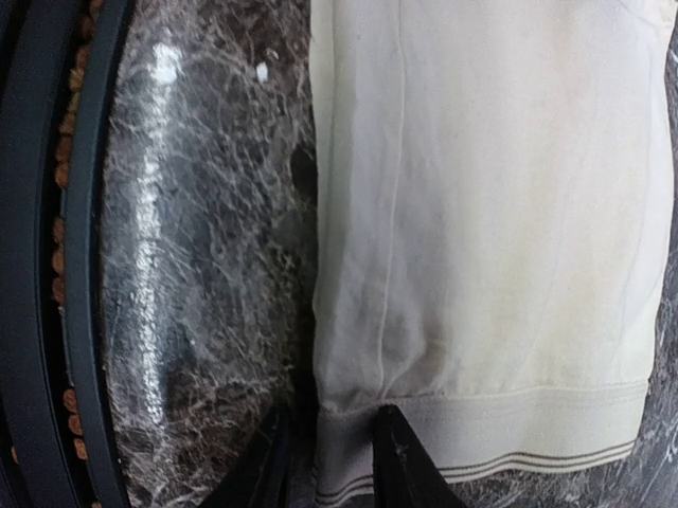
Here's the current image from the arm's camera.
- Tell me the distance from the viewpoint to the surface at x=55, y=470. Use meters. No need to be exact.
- About 0.08 meters.
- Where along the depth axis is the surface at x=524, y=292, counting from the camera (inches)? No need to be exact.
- About 4 inches.
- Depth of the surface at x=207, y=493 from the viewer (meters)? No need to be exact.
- About 0.09 meters.
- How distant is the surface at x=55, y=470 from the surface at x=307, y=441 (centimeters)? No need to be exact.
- About 8 centimeters.
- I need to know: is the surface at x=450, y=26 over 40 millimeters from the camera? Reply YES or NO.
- YES.
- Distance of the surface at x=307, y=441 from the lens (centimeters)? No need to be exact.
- About 10 centimeters.
